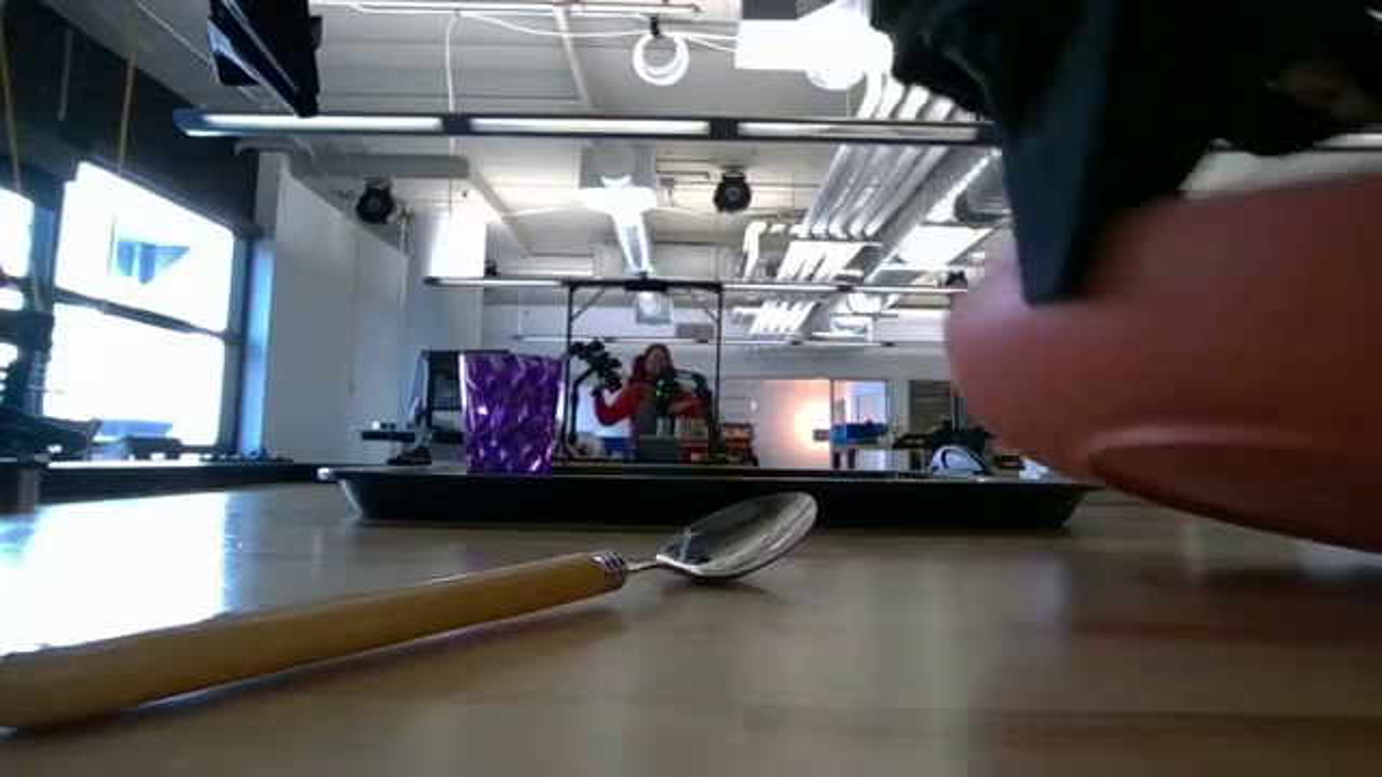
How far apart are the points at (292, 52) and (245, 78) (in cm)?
12.0
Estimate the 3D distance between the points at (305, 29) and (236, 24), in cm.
5.5
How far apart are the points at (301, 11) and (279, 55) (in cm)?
2.7
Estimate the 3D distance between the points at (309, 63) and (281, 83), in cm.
2.9
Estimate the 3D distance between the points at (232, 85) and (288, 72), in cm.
12.0
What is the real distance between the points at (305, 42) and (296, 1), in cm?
2.1
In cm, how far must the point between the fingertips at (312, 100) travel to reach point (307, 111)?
1.0
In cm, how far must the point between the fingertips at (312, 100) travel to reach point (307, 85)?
1.3
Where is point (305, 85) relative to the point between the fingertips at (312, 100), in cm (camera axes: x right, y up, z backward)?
0.3, 0.3, 1.3
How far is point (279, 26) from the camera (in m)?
0.376
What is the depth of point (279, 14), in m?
0.376
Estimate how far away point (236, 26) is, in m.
0.401
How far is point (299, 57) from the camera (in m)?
0.381
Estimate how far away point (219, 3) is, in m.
0.412
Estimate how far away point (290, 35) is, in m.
0.379
